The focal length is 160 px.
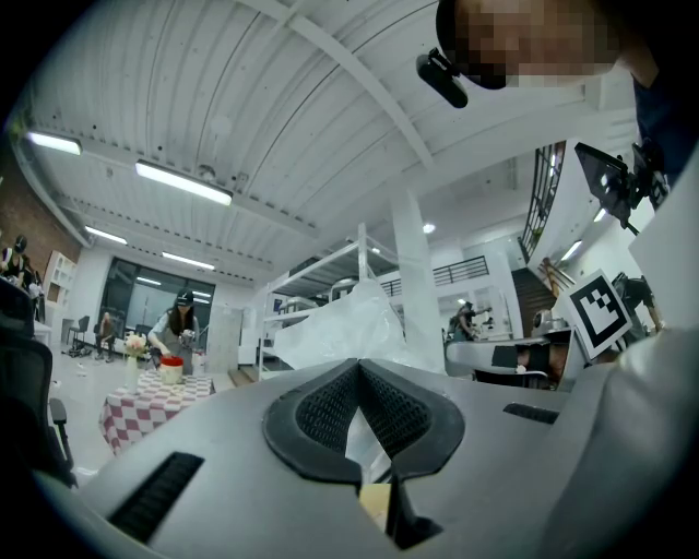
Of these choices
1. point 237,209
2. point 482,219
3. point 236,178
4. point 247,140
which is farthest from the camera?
point 482,219

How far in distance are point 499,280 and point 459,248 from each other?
205.5 centimetres

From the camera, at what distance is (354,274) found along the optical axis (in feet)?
5.88

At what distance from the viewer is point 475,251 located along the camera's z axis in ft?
18.83

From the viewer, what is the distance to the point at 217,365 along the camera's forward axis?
11.130ft

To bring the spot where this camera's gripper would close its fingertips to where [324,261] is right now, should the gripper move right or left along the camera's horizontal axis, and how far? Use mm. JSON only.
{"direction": "left", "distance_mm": 264}

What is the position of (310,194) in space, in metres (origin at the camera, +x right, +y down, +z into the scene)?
(-0.575, -1.085, 2.000)

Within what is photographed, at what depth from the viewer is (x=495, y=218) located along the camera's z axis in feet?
16.06

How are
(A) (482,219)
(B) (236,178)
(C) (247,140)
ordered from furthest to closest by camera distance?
(A) (482,219) > (B) (236,178) > (C) (247,140)

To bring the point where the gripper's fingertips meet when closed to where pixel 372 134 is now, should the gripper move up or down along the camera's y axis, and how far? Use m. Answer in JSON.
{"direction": "up", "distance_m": 1.414}

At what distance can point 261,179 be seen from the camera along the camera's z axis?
5.517 ft

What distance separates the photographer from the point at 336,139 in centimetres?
131.9

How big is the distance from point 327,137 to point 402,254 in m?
1.34

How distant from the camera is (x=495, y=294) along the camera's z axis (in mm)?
4772

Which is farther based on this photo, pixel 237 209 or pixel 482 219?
pixel 482 219

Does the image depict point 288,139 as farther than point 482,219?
No

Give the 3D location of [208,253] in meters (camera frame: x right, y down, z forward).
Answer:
(-3.227, -0.517, 2.922)

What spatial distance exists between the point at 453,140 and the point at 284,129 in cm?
165.6

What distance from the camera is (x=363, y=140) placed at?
1.33m

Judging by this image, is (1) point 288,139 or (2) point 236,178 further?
(2) point 236,178

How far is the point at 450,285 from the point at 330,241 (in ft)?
18.52

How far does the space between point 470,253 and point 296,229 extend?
6574 millimetres

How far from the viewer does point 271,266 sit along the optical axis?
396.6cm

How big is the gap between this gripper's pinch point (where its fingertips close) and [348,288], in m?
1.20

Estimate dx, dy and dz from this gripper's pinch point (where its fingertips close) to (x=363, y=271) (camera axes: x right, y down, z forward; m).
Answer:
(0.048, -0.092, 0.956)

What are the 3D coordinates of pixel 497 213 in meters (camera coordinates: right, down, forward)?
(5.168, -2.313, 4.643)

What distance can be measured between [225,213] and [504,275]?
7.91 m
